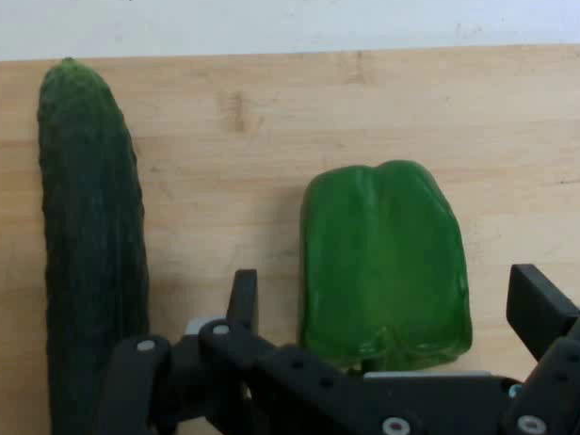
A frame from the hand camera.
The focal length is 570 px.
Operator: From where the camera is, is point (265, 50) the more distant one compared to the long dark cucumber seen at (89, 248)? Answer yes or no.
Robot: Yes.
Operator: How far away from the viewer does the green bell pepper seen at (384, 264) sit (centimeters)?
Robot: About 20.4 cm.
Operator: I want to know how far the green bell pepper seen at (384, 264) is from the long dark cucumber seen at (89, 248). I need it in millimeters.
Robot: About 115 mm.
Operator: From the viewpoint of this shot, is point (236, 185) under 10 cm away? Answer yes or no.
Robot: No.
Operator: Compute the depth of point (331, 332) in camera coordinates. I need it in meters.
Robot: About 0.194 m.
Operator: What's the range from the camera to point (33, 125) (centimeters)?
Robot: About 27.9 cm.
